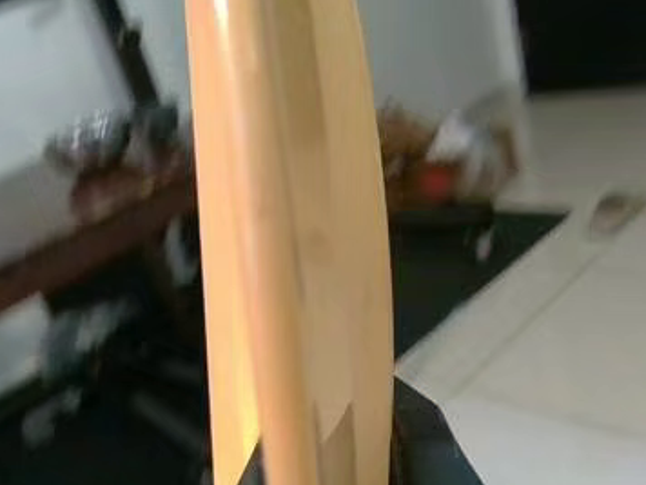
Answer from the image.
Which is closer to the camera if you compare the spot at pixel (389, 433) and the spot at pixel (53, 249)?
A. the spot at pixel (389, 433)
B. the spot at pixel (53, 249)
A
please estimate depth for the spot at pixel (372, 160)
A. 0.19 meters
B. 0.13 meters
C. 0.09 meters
C
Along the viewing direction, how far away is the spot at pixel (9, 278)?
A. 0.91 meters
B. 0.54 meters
A
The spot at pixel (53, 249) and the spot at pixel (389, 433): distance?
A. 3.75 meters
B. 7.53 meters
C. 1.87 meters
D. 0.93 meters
D
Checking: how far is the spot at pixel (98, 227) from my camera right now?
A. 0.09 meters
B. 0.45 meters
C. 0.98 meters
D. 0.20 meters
C
